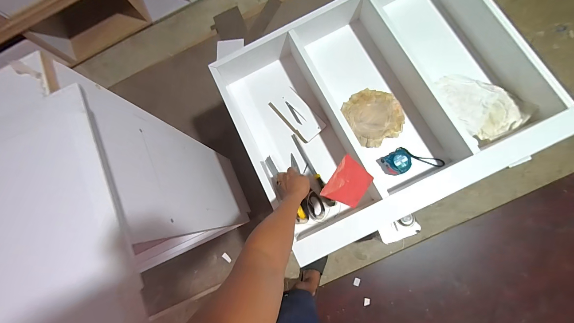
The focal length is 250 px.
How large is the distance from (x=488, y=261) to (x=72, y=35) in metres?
2.650

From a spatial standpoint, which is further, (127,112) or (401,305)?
(401,305)

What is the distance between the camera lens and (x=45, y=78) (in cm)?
38.7

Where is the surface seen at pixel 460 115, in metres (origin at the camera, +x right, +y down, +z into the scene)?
(0.525, -0.139, 0.759)

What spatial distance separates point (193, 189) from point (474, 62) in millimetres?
961

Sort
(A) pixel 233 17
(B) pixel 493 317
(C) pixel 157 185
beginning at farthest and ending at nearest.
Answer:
1. (A) pixel 233 17
2. (B) pixel 493 317
3. (C) pixel 157 185

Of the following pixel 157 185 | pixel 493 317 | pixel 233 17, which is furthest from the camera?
pixel 233 17

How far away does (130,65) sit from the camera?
64.40 inches

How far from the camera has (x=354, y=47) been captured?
0.865 metres

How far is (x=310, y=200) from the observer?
75.7 cm

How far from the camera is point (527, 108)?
73.2 centimetres

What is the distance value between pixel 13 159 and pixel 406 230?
1.288 metres

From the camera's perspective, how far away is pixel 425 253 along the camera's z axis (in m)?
1.189

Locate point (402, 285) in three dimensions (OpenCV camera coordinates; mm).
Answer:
(538, 577, 1166)

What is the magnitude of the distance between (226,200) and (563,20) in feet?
6.539

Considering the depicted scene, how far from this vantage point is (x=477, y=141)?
2.452 feet

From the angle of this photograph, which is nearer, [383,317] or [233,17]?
[383,317]

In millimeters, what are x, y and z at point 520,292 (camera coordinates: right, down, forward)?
(1059, 593, 1137)

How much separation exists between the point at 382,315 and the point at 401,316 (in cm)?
8.1

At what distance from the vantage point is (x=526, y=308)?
113.1 cm

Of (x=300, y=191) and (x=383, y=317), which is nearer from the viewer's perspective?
(x=300, y=191)

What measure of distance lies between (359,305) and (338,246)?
724 millimetres

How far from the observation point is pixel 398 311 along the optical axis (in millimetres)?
1140
